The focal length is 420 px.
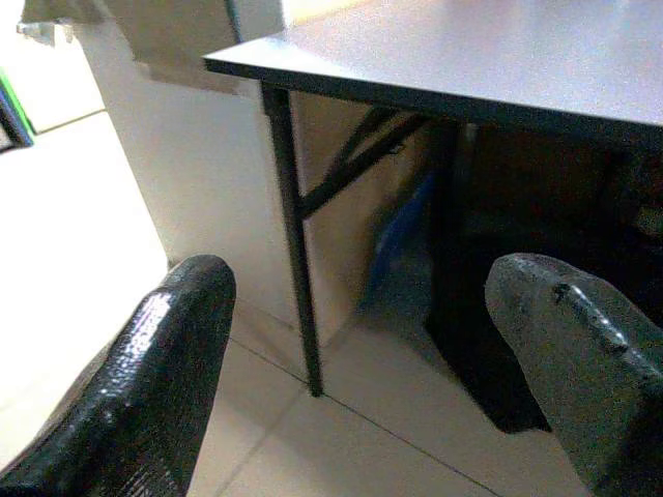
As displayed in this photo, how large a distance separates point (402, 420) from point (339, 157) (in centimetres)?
55.4

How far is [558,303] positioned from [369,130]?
0.747 metres

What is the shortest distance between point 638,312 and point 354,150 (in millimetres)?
730

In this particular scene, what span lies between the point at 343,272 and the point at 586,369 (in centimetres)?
89.6

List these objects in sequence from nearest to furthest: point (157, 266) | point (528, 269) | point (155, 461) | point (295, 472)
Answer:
point (155, 461) < point (528, 269) < point (295, 472) < point (157, 266)

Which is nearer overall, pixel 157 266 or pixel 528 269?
pixel 528 269

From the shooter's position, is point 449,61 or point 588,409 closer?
point 588,409

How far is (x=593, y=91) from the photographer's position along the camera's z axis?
338 millimetres

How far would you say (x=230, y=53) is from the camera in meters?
0.511

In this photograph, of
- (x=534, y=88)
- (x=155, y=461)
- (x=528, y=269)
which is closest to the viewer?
(x=155, y=461)

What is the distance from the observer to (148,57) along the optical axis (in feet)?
2.686

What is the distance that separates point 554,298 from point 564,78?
366 millimetres

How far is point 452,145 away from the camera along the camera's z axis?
103.4 centimetres

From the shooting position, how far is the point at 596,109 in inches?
12.17

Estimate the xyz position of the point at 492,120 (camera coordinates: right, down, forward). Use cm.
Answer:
(13.1, -9.9, 34.0)

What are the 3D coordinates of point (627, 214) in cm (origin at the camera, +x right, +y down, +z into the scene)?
(72.6, -6.9, 103.0)

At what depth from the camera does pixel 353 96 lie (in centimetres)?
40.5

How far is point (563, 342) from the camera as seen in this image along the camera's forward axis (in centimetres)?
7.5

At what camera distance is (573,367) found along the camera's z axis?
73 millimetres

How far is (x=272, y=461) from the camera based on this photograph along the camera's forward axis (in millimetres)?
851

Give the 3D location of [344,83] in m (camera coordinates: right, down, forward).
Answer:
(0.013, -0.154, 0.405)

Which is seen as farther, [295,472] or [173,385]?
[295,472]

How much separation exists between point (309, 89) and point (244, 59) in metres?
0.122
